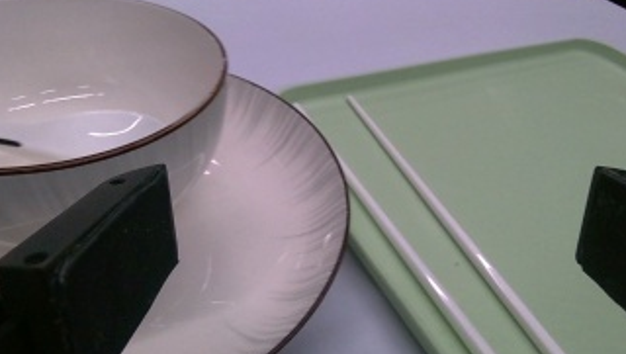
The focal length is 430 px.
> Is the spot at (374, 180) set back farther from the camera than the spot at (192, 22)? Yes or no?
Yes.
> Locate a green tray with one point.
(603, 124)
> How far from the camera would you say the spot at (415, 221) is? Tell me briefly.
The z-distance from the camera to the spot at (415, 221) is 21.6 cm.
